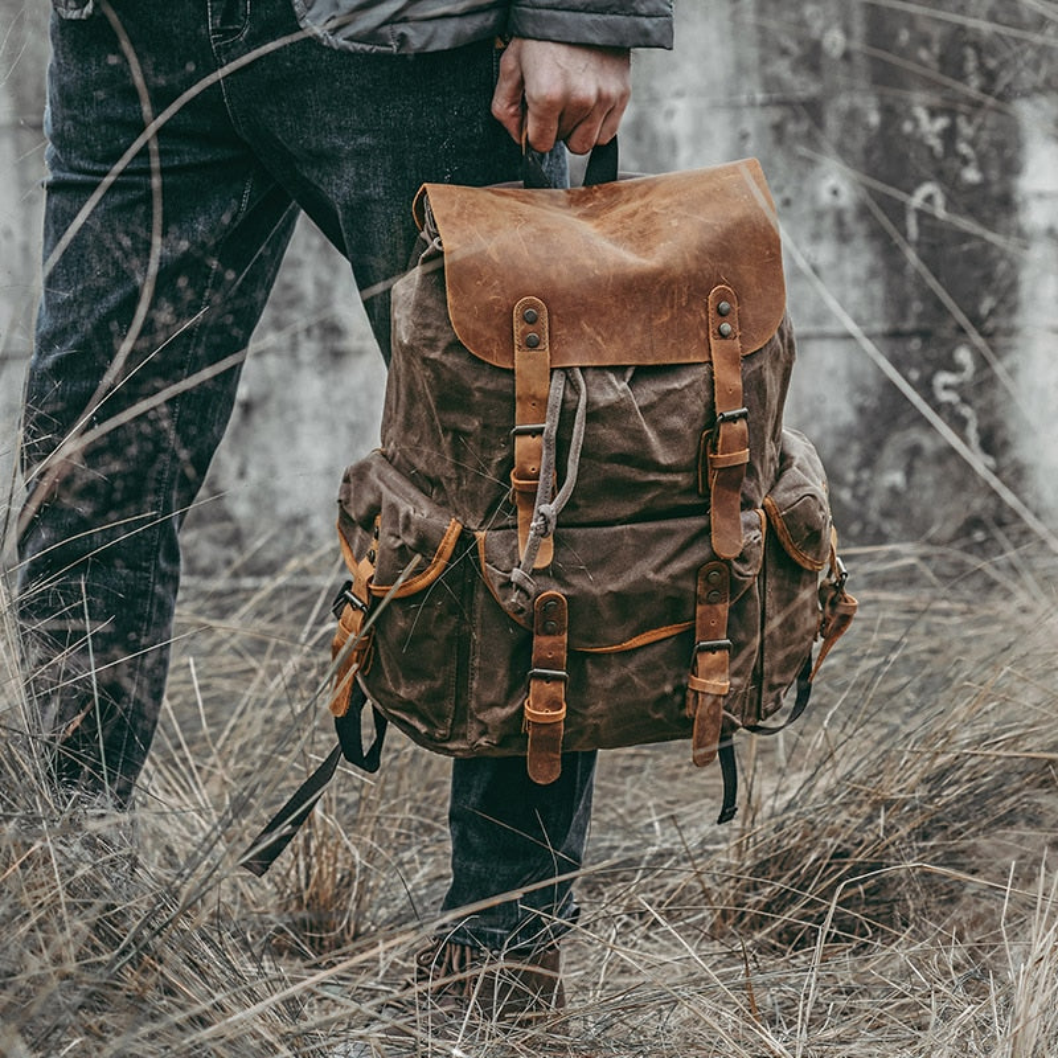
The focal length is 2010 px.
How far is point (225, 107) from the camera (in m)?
1.625
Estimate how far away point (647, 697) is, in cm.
160.2
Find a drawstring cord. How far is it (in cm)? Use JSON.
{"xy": [548, 466], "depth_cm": 152.8}
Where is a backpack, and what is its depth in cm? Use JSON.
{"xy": [587, 482], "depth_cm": 155.8}
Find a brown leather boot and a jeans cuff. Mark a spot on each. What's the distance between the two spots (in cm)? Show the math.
Brown leather boot: pixel (492, 980), depth ≈ 170.4 cm
Jeans cuff: pixel (516, 930), depth ≈ 164.9 cm
Difference in the image plane ≈ 5.7 cm
Depth difference = 170.4 − 164.9 = 5.5 cm
Total distance = √(difference in the image plane² + depth difference²) = √(5.7² + 5.5²) = 7.9 cm
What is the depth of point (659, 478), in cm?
156.9
